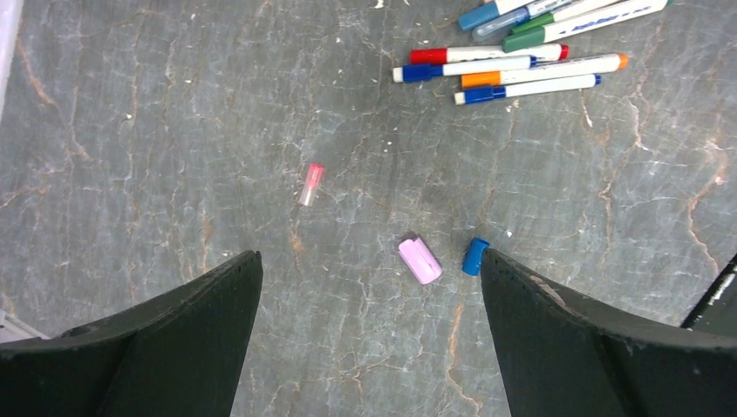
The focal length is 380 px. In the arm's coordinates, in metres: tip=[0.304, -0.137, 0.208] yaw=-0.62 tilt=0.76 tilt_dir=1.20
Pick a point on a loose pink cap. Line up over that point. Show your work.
Loose pink cap: pixel (421, 260)
Spot straight below the gripper: (422, 197)
Gap right in the image ≈ 0.002 m
Gap up in the image ≈ -0.054 m
Image right, in the arm's axes = (cos(yaw), sin(yaw)) = (cos(-0.62), sin(-0.62)) = (0.814, -0.581)
Image up, in the arm's axes = (-sin(yaw), cos(yaw)) = (0.581, 0.814)
Move = gap right × image right + gap up × image up = 0.002 × (0.814, -0.581) + (-0.054) × (0.581, 0.814) = (-0.030, -0.045) m
Goal = tip + move = (0.304, -0.137) + (-0.030, -0.045) = (0.274, -0.182) m
Length of the move = √((-0.030)² + (-0.045)²) = 0.054 m
Lined up already (within 0.02 m)? 0.054 ≥ 0.02, so no
